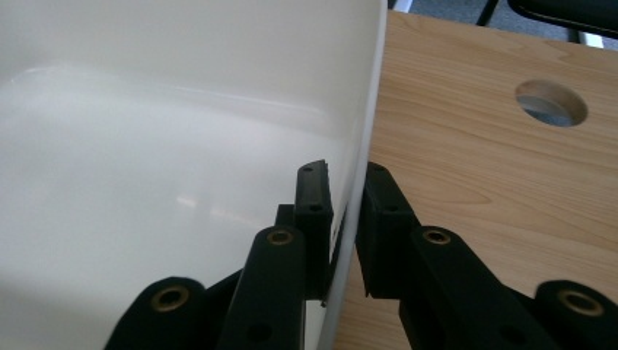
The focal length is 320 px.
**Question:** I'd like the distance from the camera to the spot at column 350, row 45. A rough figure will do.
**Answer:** That's 7 inches.

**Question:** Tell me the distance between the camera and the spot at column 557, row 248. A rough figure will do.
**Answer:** Around 7 inches.

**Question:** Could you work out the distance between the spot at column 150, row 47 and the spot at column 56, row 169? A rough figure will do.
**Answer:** Best guess: 4 inches.

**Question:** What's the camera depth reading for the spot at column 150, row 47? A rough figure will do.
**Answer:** Looks like 9 inches.

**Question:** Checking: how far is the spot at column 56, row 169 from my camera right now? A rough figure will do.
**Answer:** Somewhere near 8 inches.

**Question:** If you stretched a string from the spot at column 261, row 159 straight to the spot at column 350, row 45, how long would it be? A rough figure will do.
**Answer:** Roughly 3 inches in a straight line.

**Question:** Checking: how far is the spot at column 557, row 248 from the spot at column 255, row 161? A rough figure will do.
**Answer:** roughly 7 inches

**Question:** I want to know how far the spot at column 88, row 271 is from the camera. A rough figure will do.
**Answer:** The depth is 7 inches.

